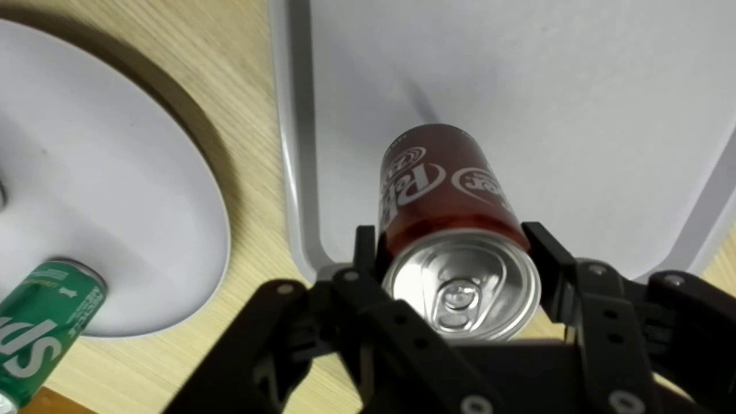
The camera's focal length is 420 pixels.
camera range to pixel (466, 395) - 7.3 centimetres
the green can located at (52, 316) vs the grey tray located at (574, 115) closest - the grey tray
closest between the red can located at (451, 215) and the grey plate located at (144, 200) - the red can
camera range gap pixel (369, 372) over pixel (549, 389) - 2.1 centimetres
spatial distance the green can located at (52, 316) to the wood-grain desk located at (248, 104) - 21.8 centimetres
